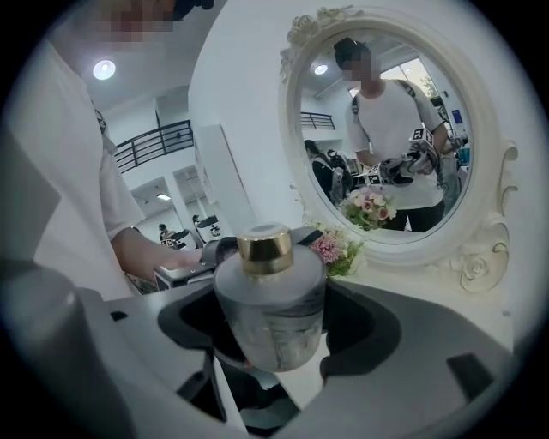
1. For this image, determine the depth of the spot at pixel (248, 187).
The distance from the camera to the spot at pixel (248, 187) is 99.0 cm.
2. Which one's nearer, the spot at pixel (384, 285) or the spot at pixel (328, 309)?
Comparing how far the spot at pixel (384, 285) and the spot at pixel (328, 309) are from the camera, the nearer is the spot at pixel (328, 309).
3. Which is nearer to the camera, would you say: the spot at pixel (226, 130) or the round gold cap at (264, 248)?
In the comparison between the spot at pixel (226, 130) and the round gold cap at (264, 248), the closer to the camera is the round gold cap at (264, 248).
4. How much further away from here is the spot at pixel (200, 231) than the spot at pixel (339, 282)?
The difference in camera distance, the spot at pixel (200, 231) minus the spot at pixel (339, 282), is 207.2 cm.
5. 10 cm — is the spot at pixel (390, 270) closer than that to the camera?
Nope.
